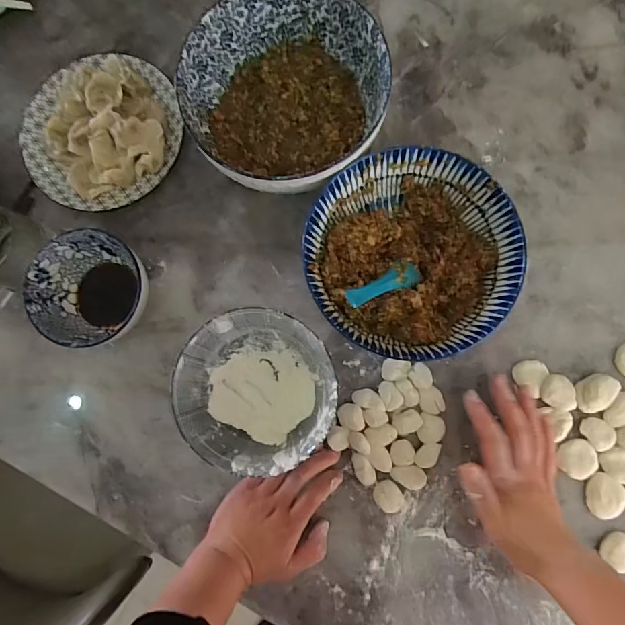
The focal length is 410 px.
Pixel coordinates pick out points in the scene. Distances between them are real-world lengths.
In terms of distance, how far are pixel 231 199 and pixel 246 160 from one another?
0.058 metres

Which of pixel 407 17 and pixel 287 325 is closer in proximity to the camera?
pixel 287 325

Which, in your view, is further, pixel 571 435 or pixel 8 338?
pixel 8 338

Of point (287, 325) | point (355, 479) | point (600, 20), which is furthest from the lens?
point (600, 20)

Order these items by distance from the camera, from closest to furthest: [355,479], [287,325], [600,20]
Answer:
[287,325] → [355,479] → [600,20]

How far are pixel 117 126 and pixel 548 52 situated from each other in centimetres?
52.2

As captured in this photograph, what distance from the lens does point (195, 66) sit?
0.434 meters

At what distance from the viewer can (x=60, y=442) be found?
472mm

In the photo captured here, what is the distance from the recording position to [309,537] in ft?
1.405

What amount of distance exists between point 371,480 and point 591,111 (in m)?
0.500

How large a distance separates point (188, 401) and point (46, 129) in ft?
1.302

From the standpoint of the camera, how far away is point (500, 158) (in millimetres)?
484

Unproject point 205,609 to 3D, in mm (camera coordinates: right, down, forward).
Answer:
(-90, 251, 346)

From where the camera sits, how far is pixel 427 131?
49.3 centimetres

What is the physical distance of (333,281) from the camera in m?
0.421

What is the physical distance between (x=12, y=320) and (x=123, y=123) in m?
0.267

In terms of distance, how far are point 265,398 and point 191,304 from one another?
14.6cm

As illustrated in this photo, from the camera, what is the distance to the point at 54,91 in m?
0.516

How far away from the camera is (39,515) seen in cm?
87.8

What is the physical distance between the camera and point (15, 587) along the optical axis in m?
0.903

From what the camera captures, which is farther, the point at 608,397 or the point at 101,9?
the point at 101,9

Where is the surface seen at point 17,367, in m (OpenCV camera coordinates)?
(-0.353, 0.066, 0.489)

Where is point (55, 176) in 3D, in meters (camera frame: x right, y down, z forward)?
(-0.317, -0.168, 0.504)
